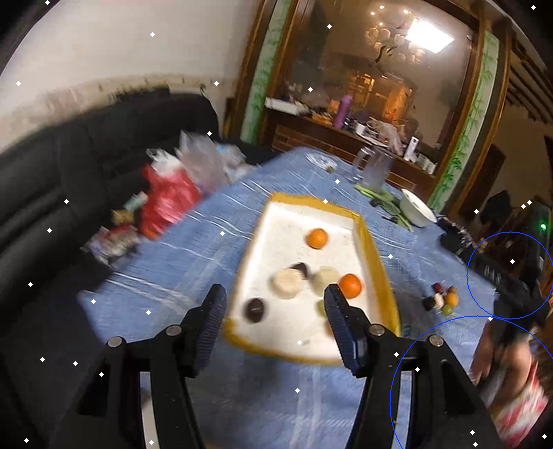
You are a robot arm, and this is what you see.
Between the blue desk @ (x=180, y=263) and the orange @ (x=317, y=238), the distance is 8.2 in.
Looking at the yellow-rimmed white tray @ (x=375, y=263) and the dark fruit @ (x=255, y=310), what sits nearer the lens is the dark fruit.
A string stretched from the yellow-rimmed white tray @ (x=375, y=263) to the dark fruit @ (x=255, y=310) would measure 7.9 in.
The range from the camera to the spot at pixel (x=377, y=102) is 42.1 in.
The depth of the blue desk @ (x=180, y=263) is 9.3 in.
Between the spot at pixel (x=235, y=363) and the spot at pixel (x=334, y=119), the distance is 52.9 in.
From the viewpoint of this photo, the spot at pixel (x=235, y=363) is 6.8 in away.
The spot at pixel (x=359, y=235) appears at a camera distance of 14.8 in.
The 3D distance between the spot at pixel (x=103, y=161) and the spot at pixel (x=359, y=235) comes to 35.4 in.
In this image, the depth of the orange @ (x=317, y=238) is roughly 13.2 in.
